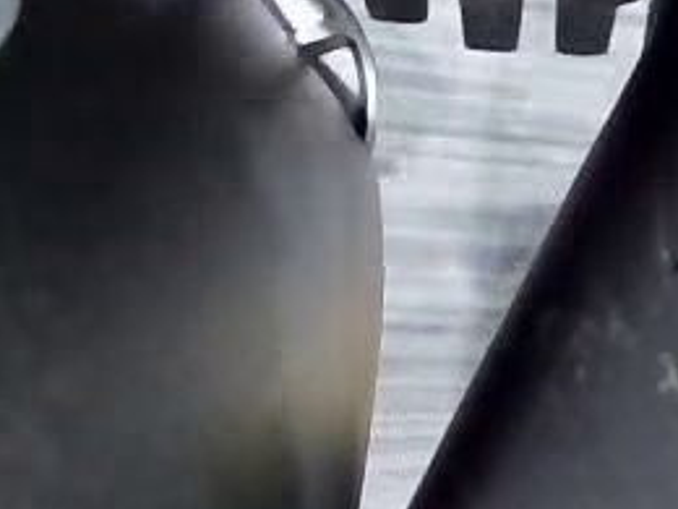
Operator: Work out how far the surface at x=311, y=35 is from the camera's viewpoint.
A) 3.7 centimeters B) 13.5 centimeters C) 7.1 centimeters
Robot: B
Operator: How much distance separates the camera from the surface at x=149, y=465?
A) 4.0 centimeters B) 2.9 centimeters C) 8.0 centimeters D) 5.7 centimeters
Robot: D
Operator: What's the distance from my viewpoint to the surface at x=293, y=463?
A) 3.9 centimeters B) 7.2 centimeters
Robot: B
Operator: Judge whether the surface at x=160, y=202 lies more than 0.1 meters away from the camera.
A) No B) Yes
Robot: A
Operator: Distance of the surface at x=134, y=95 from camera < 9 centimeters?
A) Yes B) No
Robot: A
